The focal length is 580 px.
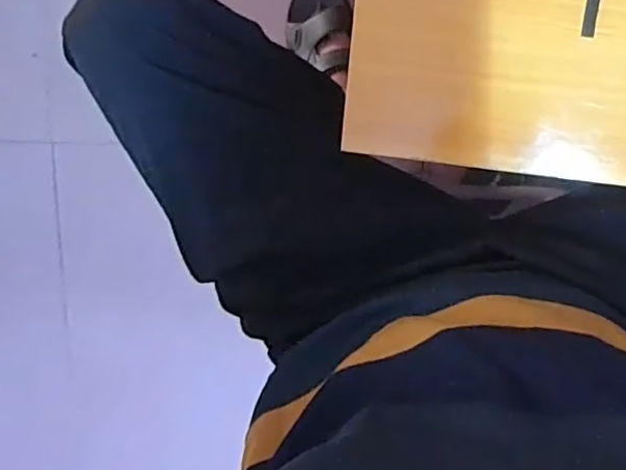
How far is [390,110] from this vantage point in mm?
369

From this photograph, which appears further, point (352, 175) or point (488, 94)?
point (352, 175)

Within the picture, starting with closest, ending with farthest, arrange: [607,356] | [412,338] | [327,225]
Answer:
[607,356] → [412,338] → [327,225]

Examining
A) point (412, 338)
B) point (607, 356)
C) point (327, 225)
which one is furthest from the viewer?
point (327, 225)

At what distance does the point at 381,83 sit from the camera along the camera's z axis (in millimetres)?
365

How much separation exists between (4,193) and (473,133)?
3.693ft

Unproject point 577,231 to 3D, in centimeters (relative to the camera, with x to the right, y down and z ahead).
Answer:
(21.7, -0.2, 44.9)

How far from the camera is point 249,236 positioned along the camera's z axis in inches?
17.96

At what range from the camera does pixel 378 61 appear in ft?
1.188

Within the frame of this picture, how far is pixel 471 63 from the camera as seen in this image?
1.180 feet

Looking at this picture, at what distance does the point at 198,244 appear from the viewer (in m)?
0.495

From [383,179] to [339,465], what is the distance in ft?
0.701

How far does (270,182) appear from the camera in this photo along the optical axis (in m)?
0.439

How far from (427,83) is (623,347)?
21.5cm

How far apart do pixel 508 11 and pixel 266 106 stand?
0.184m

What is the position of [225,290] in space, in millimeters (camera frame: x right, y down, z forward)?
(-67, 42, 521)

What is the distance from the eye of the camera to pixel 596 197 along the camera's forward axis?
0.436 m

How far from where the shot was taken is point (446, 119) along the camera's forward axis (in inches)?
14.62

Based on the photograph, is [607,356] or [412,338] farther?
[412,338]

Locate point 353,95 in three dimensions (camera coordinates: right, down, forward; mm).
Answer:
(28, -94, 386)

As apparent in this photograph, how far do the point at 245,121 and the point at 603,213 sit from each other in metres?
0.289

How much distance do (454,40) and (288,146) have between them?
0.145 m

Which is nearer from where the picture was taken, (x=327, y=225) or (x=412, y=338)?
(x=412, y=338)
